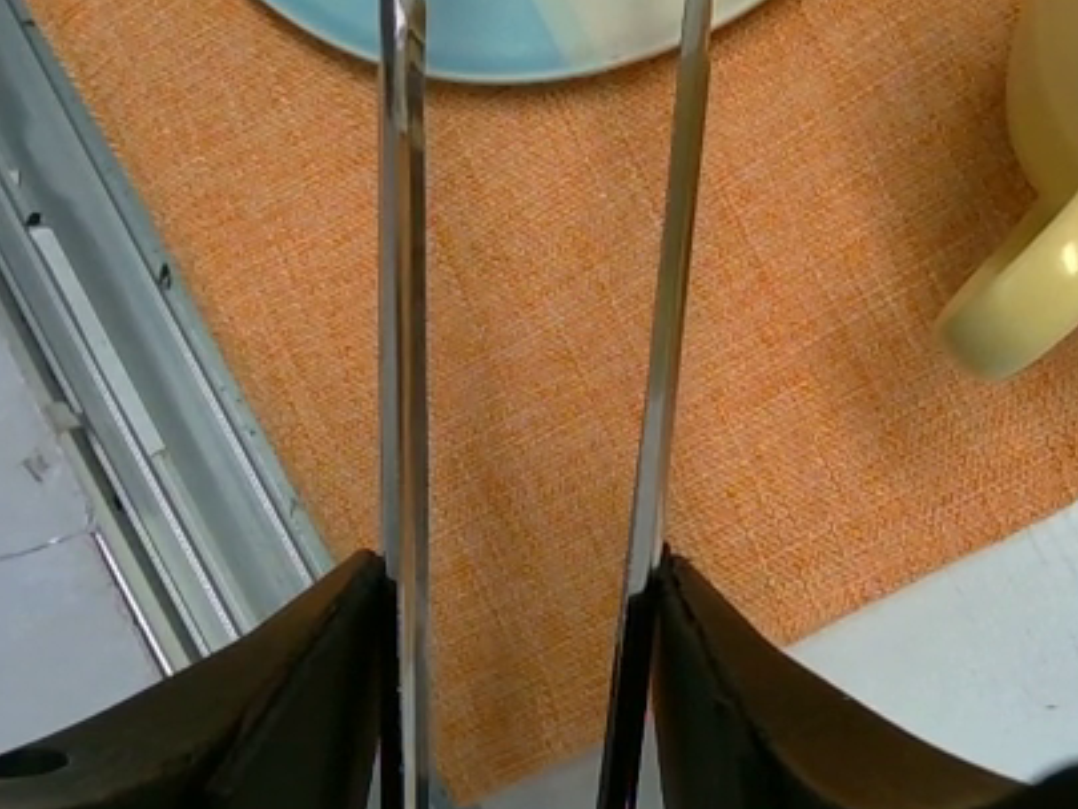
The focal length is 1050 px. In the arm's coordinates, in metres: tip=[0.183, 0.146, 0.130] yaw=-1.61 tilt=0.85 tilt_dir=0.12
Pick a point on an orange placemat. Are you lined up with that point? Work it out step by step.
Orange placemat: at (845, 464)
Where the gripper would land if lowered vertically: (622, 505)
Error right in the image ≈ 0.053 m
Error up in the image ≈ 0.011 m
Image right, in the arm's axes = (cos(yaw), sin(yaw)) = (cos(-1.61), sin(-1.61)) = (-0.039, -0.999)
Image up, in the arm's axes = (-sin(yaw), cos(yaw)) = (0.999, -0.039)
Move = error right × image right + error up × image up = 0.053 × (-0.039, -0.999) + 0.011 × (0.999, -0.039) = (0.009, -0.053) m
Target = tip + move = (0.183, 0.146) + (0.009, -0.053) = (0.192, 0.093) m
Length of the move = √(0.009² + (-0.053)²) = 0.054 m
Lined up (within 0.02 m)? 0.054 ≥ 0.02, so no
